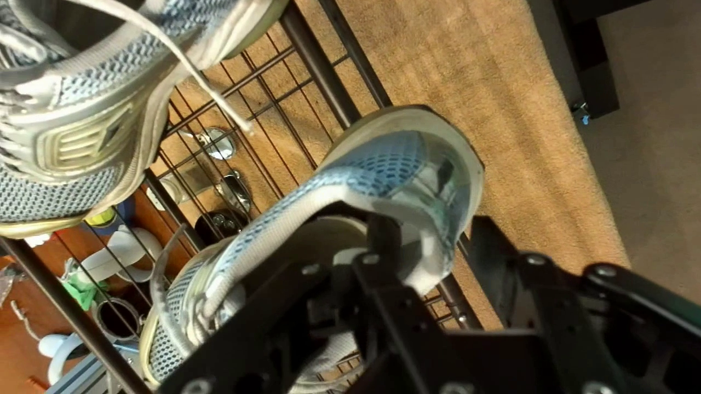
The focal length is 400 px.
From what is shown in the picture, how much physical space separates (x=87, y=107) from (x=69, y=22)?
0.113ft

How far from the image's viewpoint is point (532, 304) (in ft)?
0.319

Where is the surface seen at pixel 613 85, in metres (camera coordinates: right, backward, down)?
(0.707, -1.094, -0.309)

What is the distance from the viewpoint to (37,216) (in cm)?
25.2

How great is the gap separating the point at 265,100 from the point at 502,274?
0.495 m

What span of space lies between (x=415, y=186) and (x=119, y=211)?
2.137 ft

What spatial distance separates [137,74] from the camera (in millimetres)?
176

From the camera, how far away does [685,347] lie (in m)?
0.095

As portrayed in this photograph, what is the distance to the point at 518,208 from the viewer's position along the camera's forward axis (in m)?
0.559

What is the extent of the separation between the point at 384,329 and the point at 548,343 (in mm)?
34

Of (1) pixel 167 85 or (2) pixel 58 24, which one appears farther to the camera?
(1) pixel 167 85

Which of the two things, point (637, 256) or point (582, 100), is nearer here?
point (582, 100)

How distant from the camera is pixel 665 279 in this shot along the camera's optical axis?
1351 millimetres

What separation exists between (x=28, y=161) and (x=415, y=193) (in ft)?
0.656

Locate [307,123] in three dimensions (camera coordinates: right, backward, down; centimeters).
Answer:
(-6.5, -56.9, -10.7)

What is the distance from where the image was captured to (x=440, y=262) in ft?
0.488

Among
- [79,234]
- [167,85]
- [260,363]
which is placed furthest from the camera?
[79,234]

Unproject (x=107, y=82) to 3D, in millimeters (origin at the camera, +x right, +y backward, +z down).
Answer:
(-103, -168, -49)

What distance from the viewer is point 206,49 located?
0.210 meters

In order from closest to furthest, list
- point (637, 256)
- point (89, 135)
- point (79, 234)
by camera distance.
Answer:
1. point (89, 135)
2. point (79, 234)
3. point (637, 256)

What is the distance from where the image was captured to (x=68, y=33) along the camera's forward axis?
16.2cm

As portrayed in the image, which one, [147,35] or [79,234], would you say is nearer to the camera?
[147,35]

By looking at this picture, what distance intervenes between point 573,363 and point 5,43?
0.632 feet
